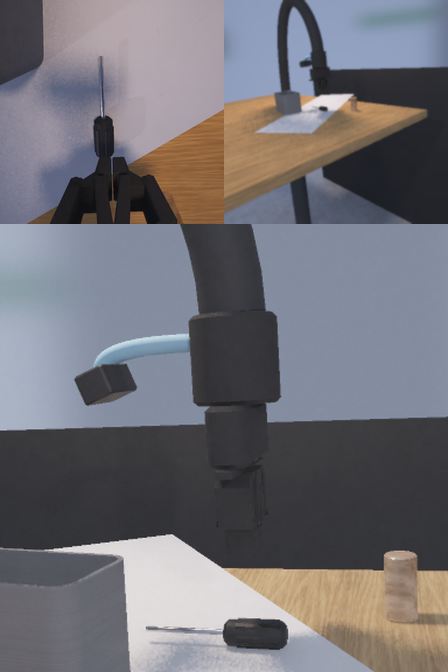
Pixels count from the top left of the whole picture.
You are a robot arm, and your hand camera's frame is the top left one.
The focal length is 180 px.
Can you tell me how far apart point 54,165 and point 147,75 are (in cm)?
15.4

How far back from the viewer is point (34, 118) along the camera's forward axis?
0.669ft

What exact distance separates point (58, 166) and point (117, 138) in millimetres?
82

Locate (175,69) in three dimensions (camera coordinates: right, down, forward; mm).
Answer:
(65, -43, 186)

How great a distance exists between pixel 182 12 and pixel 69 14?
0.337 feet

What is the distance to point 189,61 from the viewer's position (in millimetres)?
183

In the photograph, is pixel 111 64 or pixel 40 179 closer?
pixel 111 64

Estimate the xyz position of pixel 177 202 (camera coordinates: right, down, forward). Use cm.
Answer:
(9.0, 12.6, 25.8)

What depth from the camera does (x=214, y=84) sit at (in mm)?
193

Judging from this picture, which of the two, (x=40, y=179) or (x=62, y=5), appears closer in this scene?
(x=62, y=5)

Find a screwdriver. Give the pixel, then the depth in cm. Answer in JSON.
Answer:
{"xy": [103, 123], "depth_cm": 18.6}

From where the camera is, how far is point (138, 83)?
0.19m

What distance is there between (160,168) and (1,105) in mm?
198

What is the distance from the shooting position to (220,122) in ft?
0.69

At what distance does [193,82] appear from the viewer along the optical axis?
0.19m

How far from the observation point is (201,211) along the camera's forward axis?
0.27m

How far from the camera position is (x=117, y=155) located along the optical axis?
0.738ft

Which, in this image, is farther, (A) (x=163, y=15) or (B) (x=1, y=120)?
(B) (x=1, y=120)
